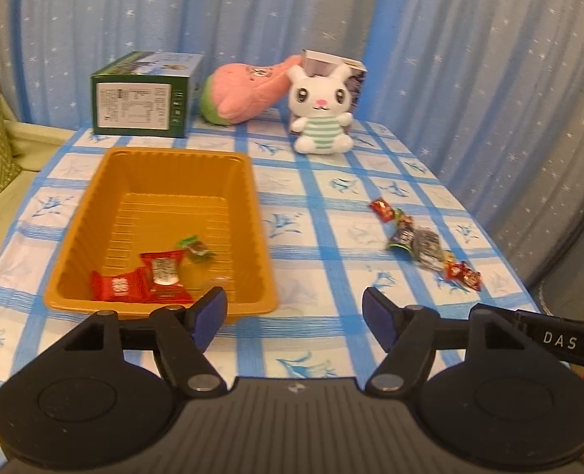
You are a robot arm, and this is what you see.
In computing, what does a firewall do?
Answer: It monitors network traffic and blocks what its rules don't allow.
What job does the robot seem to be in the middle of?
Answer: It seems to be sorting small packets between the tabletop and a container.
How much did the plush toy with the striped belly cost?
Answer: The photo can't tell us what it cost.
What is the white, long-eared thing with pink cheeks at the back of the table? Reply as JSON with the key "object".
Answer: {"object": "bunny plush toy"}
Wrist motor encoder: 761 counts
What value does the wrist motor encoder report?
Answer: 761 counts
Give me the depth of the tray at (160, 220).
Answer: It's 399 millimeters away.
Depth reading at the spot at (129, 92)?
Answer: Close to 484 millimeters.
